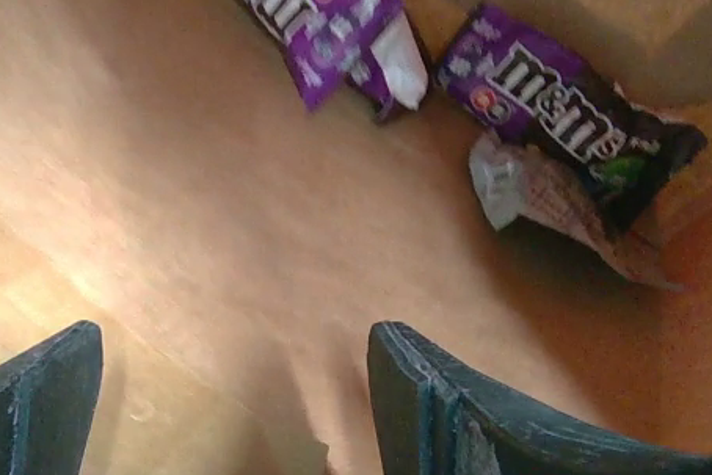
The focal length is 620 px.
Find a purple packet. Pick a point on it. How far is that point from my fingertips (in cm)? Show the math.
Where the fingertips would meet: at (235, 332), depth: about 14.9 cm
Purple packet: at (527, 88), depth: about 29.0 cm
Ahead = object depth - fingertip depth = 29.0 - 14.9 = 14.1 cm
Right of the fingertips: about 13.0 cm
Down from the fingertips: about -9.9 cm
Straight-line distance = sqrt(ahead^2 + right^2 + down^2) = sqrt(14.1^2 + 13.0^2 + (-9.9)^2) = 21.6 cm
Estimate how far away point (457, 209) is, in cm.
28.1
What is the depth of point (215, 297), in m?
0.212
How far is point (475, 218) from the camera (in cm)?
28.1
